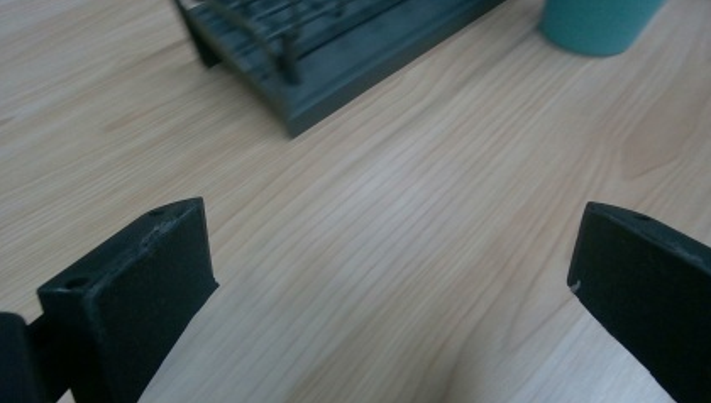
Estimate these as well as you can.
Operator: is the rack at [336, 49] closer than 20 inches to the camera
Write 1 for yes and 0 for no.
Robot: 1
Operator: How far off is the teal cup at [600, 24] from whoever took this picture? [inches]
Robot: 8.4
Operator: I'm wondering how far the rack at [336, 49] is from the teal cup at [600, 24]. [inches]
Robot: 6.1
Operator: What's the depth to the spot at pixel [178, 29]? [inches]
Robot: 10.5
Operator: Can you tell how far the spot at pixel [615, 109] is from the camera? [inches]
Robot: 8.0
Operator: how far away is the spot at pixel [615, 109] from the spot at pixel [187, 44]
[inches]
Robot: 10.8
Operator: Give me the depth of the spot at pixel [225, 270]. [inches]
Robot: 6.0
Operator: Estimate the camera's range to the spot at pixel [102, 237]. [inches]
Robot: 6.4
